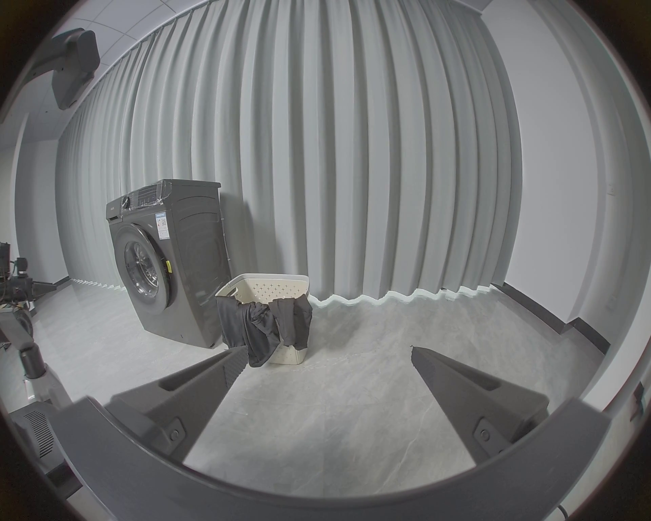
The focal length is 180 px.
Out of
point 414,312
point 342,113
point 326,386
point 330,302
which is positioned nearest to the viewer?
point 326,386

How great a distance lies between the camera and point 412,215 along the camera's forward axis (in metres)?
1.043

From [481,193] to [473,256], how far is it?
0.474m

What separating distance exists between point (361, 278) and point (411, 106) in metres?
1.191

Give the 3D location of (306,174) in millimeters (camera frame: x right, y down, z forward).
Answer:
(-122, -526, 1012)

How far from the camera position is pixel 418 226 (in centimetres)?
104.2

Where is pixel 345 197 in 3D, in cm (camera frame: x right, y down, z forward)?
(11.6, -37.6, 102.3)

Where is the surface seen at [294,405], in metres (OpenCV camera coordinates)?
(-0.115, 0.538, 0.537)

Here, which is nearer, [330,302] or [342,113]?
[342,113]

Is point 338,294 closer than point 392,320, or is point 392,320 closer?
point 392,320

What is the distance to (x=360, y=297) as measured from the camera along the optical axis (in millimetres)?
1263

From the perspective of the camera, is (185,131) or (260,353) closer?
(260,353)

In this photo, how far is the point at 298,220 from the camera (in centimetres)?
106.5

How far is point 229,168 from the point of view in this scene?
0.954m

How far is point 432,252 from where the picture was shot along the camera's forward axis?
1132 millimetres

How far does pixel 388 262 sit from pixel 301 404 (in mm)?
943

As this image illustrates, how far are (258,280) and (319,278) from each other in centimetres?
42.4

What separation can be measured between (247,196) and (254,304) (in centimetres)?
73.9

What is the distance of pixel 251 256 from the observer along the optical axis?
118.6 cm

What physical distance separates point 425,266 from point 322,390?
1.053 meters

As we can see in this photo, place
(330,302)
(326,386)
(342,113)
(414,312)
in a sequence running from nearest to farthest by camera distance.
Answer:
(326,386) → (342,113) → (414,312) → (330,302)

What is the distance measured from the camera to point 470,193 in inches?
37.49

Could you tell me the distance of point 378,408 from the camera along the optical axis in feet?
1.681
